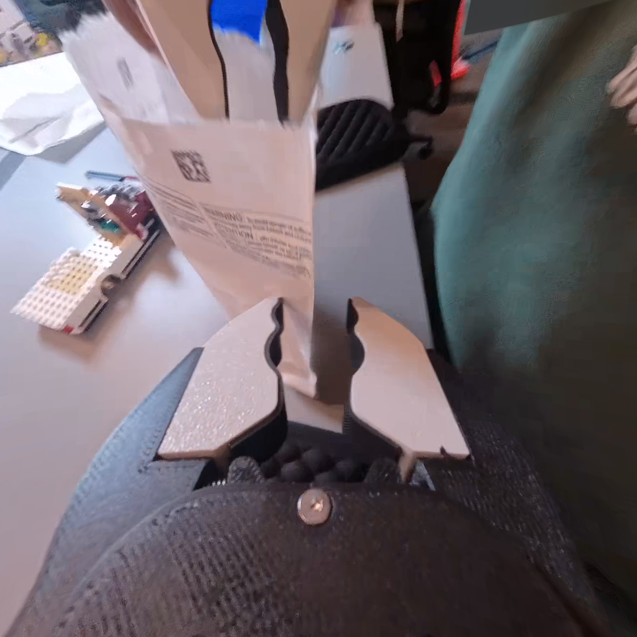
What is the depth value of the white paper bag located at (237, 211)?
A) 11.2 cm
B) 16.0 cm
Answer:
A)
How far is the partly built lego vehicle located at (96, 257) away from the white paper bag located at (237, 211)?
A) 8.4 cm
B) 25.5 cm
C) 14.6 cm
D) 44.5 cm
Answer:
B)
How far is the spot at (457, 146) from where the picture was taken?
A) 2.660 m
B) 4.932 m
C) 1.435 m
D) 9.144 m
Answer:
C)
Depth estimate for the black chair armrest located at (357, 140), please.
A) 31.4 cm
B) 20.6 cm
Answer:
A)
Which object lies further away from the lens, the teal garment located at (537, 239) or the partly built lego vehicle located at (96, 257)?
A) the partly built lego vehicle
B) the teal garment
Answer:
A)
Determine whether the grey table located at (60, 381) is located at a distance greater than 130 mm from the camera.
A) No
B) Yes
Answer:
B)
